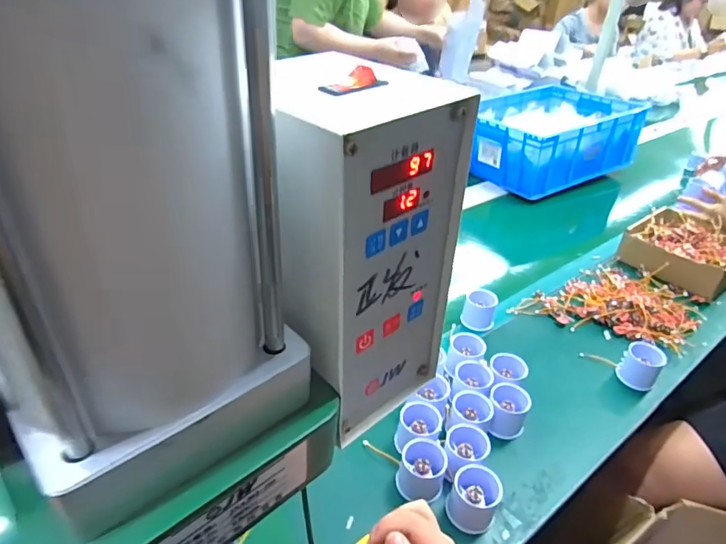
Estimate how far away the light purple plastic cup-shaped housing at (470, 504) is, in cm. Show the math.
Edges: (487, 467), (459, 530)
Real size: about 8.0 cm
Apparent size = sqrt((487 - 459)^2 + (530 - 467)^2) = 69 px
Focal length: about 490 px
Distance = focal length * real size / apparent size = 490 * 8.0 / 69 = 56.8 cm
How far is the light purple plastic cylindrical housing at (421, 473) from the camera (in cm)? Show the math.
Edges: (426, 438), (426, 501)
Real size: about 7.6 cm
Apparent size = 501 - 438 = 63 px
Distance = focal length * real size / apparent size = 490 * 7.6 / 63 = 59.1 cm
